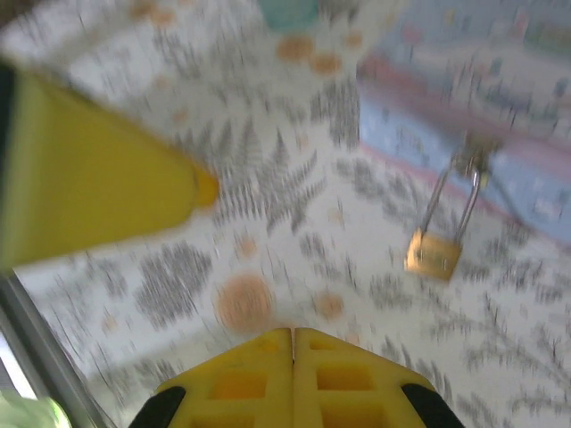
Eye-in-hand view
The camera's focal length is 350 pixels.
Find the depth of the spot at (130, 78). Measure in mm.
368 mm.

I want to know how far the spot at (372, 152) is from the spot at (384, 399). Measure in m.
Somewhere around 0.236 m.

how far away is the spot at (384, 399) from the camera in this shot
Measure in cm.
It's 6.0 cm away.

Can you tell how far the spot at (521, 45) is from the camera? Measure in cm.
Maybe 20.3 cm.

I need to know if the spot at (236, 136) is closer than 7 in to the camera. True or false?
False.

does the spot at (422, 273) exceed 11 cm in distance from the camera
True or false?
True.

